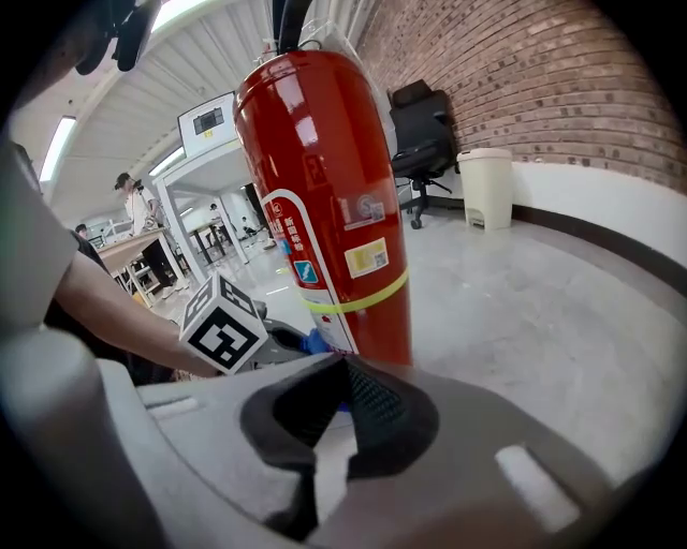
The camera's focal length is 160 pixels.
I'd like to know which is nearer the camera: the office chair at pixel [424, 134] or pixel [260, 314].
Pixel [260, 314] sits closer.
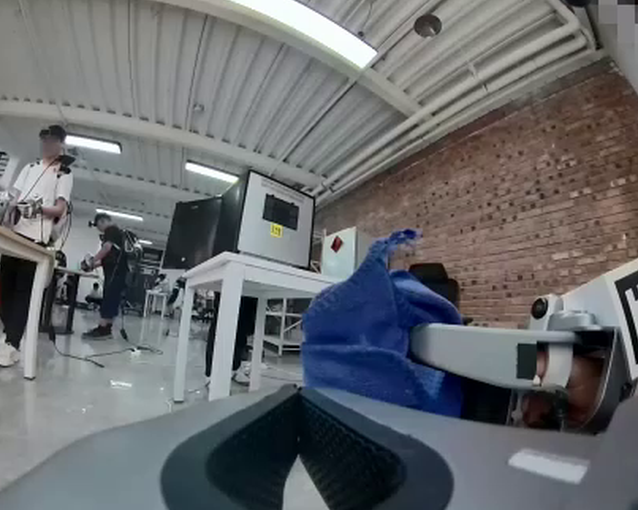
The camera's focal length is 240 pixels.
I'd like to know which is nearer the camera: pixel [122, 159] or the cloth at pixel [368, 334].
The cloth at pixel [368, 334] sits closer.
